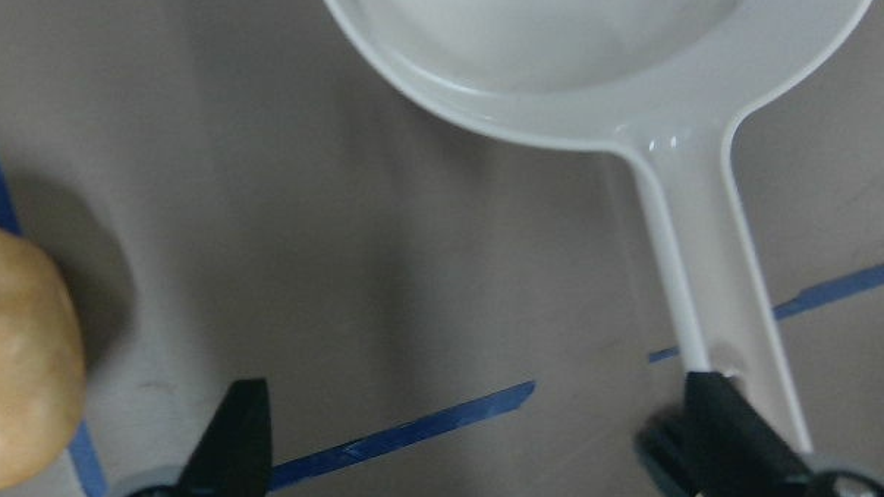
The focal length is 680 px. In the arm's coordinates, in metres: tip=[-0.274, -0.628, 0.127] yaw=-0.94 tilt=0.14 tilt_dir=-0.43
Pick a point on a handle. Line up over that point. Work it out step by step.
Handle: at (713, 280)
Going straight down, the gripper lands at: (415, 275)
Gap right in the image ≈ 0.094 m
Gap up in the image ≈ 0.010 m
Image right, in the arm's axes = (cos(yaw), sin(yaw)) = (cos(-0.94), sin(-0.94)) = (0.590, -0.808)
Image up, in the arm's axes = (-sin(yaw), cos(yaw)) = (0.808, 0.590)
Move = gap right × image right + gap up × image up = 0.094 × (0.590, -0.808) + 0.010 × (0.808, 0.590) = (0.064, -0.070) m
Target = tip + move = (-0.274, -0.628) + (0.064, -0.070) = (-0.210, -0.698) m
Distance to move = √(0.064² + (-0.070)²) = 0.095 m
Lined up to begin with (within 0.02 m)? 0.095 ≥ 0.02, so no
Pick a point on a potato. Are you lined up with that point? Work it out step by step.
Potato: at (15, 368)
Going straight down, the gripper lands at: (415, 275)
Gap right in the image ≈ -0.135 m
Gap up in the image ≈ -0.012 m
Image right, in the arm's axes = (cos(yaw), sin(yaw)) = (cos(-0.94), sin(-0.94)) = (0.590, -0.808)
Image up, in the arm's axes = (-sin(yaw), cos(yaw)) = (0.808, 0.590)
Move = gap right × image right + gap up × image up = -0.135 × (0.590, -0.808) + (-0.012) × (0.808, 0.590) = (-0.089, 0.102) m
Target = tip + move = (-0.274, -0.628) + (-0.089, 0.102) = (-0.363, -0.526) m
Distance to move = √((-0.089)² + 0.102²) = 0.135 m
Lined up (within 0.02 m)? 0.135 ≥ 0.02, so no
